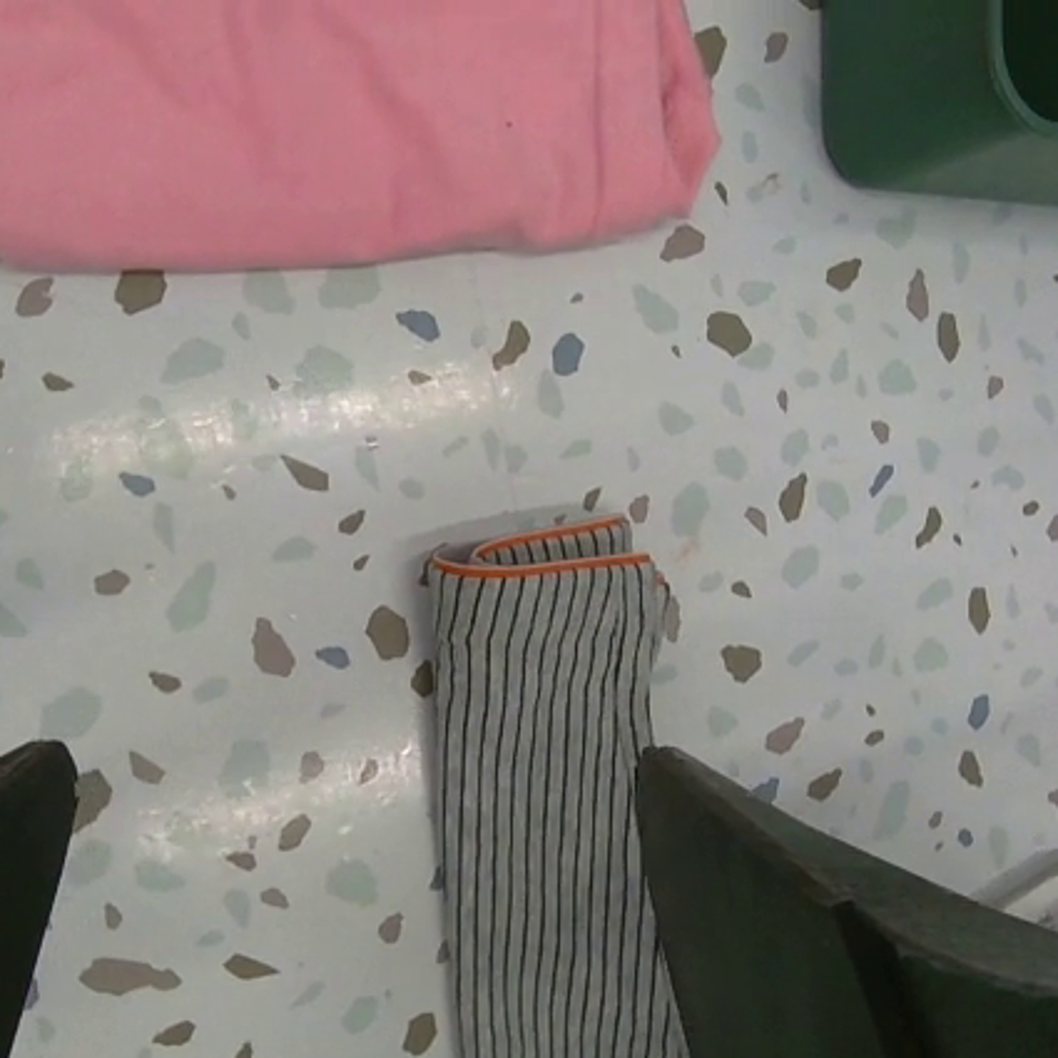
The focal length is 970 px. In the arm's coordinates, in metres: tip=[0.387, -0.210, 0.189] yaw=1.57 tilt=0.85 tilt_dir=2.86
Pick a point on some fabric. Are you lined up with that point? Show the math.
Fabric: pixel (78, 135)
Where the gripper would land, going straight down: (206, 664)
Error right in the image ~ -0.040 m
Error up in the image ~ 0.155 m
Image right, in the arm's axes = (cos(yaw), sin(yaw)) = (cos(1.57), sin(1.57)) = (0.001, 1.000)
Image up, in the arm's axes = (-sin(yaw), cos(yaw)) = (-1.000, 0.001)
Move = error right * image right + error up * image up = -0.040 * (0.001, 1.000) + 0.155 * (-1.000, 0.001) = (-0.155, -0.040) m
Goal = tip + move = (0.387, -0.210) + (-0.155, -0.040) = (0.232, -0.250) m
Length of the move = sqrt((-0.155)**2 + (-0.040)**2) = 0.160 m
Lined up (within 0.02 m)? 0.160 >= 0.02, so no
